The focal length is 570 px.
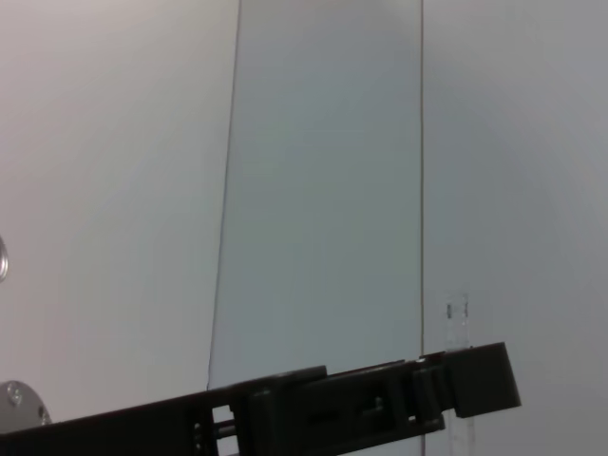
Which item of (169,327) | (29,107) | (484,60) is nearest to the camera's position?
(484,60)

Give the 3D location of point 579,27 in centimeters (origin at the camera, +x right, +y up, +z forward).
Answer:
(22.1, 16.6, 47.8)

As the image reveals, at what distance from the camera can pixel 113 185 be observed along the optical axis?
769 millimetres

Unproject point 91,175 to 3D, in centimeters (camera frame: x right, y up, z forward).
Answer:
(-28.4, 7.0, 75.2)

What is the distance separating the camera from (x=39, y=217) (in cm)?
70.9

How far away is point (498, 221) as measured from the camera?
507 mm

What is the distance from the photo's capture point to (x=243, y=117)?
857 mm

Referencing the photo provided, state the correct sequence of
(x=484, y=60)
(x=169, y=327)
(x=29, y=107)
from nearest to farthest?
(x=484, y=60)
(x=29, y=107)
(x=169, y=327)

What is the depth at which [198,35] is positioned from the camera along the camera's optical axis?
0.87 m

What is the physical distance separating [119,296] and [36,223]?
0.14 metres

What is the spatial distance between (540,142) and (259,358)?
0.44m

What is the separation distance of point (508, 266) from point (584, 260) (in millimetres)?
63

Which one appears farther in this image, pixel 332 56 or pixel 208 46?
pixel 208 46

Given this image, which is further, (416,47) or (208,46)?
(208,46)

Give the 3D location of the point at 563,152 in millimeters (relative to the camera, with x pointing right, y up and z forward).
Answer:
(206, 62, 472)

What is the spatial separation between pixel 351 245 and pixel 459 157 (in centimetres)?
16.1

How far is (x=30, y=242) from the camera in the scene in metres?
0.70

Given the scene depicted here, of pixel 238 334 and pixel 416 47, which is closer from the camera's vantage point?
pixel 416 47

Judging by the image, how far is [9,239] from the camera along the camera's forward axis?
686 mm

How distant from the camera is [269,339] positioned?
2.415 feet

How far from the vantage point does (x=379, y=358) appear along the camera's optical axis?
0.59 meters

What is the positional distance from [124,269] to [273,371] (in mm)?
241

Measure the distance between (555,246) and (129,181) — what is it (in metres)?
0.55
